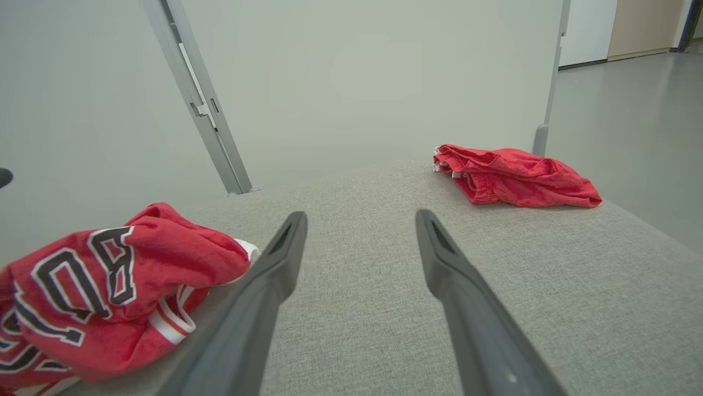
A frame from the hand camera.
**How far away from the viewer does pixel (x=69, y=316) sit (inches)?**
6.7 in

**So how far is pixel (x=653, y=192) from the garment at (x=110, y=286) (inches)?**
63.2 in

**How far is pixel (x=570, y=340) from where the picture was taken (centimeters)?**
18.4 cm

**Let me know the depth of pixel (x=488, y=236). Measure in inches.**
11.0 in

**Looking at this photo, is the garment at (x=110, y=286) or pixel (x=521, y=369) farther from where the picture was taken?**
the garment at (x=110, y=286)

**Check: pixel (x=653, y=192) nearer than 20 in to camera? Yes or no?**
no

